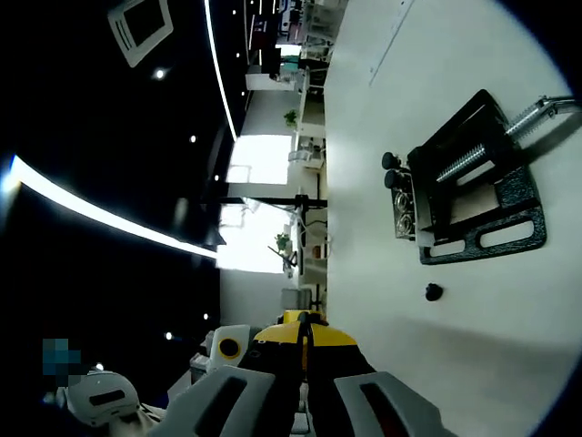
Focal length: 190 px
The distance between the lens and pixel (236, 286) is 3.68 m.
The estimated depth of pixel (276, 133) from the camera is 4.23 m.
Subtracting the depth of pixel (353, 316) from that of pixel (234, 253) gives 3.35 m.
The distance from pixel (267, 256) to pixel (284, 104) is 3.86 m.
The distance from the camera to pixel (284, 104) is 4.28 m.
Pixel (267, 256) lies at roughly 3.77 m from the camera.
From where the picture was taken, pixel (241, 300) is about 3.66 m away.
